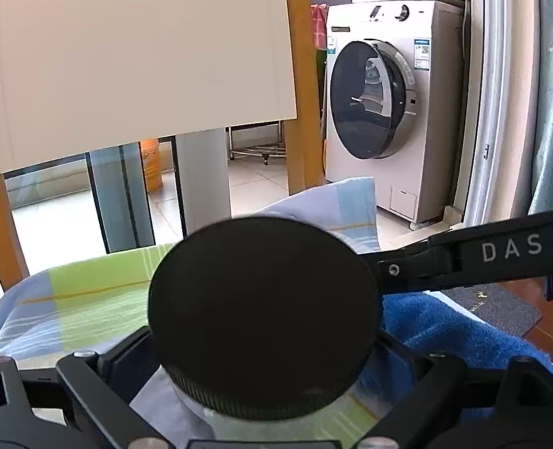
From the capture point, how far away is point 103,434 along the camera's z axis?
2.40 inches

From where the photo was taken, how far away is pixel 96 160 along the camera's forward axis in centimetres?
64.4

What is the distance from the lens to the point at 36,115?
30.6 cm

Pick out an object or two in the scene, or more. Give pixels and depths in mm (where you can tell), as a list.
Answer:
- container (264, 320)
- checked cloth (81, 299): 319 mm

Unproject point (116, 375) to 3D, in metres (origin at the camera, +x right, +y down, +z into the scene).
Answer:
(-0.048, 0.044, 0.103)

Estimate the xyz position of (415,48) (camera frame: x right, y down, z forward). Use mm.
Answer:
(492, -627, 1228)

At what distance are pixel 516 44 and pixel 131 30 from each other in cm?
121.7

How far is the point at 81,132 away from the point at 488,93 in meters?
1.27

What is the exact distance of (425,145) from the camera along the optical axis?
4.312 ft

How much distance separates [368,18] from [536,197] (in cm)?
92.0

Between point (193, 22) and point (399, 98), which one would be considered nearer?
point (193, 22)

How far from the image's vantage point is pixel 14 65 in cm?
28.1

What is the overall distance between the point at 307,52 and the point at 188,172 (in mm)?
351

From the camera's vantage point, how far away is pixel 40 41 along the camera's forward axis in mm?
286

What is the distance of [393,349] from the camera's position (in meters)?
0.11

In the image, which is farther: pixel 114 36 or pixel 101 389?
pixel 114 36

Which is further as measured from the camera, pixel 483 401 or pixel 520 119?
pixel 520 119

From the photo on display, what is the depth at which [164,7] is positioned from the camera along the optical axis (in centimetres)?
33.4
